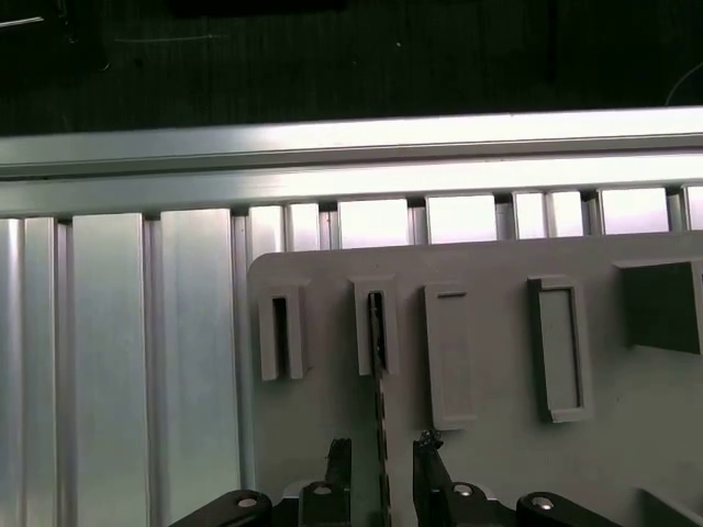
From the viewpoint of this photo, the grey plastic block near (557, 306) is 17.8 centimeters away.
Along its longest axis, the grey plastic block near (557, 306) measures 5.9 centimeters.
